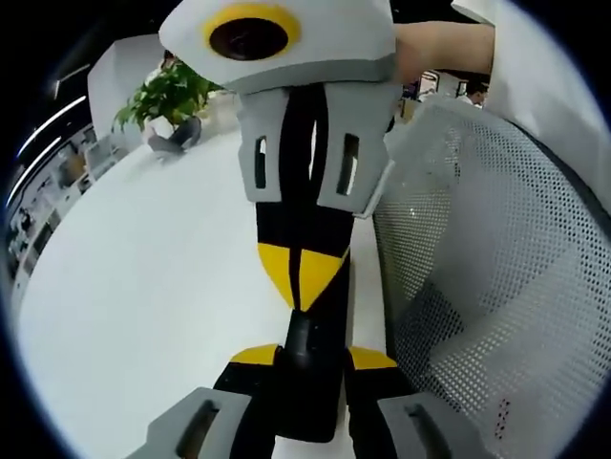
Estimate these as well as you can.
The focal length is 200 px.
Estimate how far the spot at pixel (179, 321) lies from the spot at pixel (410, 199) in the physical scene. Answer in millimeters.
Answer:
Around 264 mm
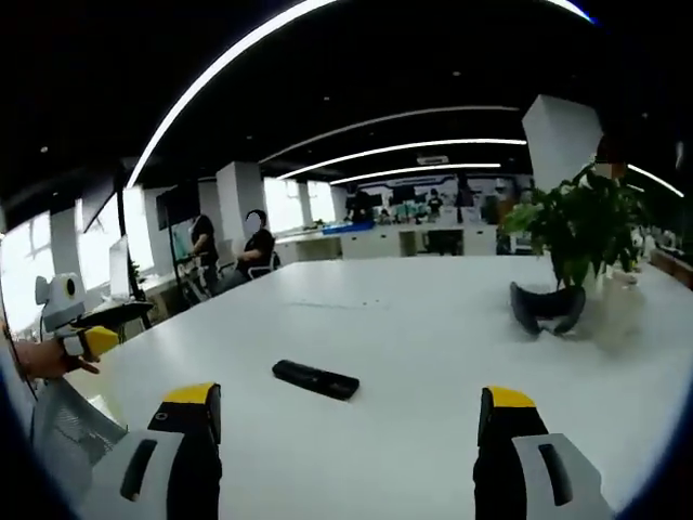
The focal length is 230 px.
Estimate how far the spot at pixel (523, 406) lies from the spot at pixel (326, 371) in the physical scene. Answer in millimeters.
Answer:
Around 323 mm
